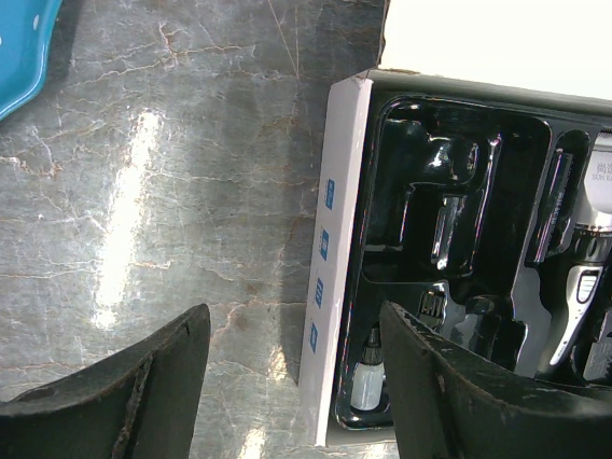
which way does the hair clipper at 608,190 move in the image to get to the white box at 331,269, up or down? down
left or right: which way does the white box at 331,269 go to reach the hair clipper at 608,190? right
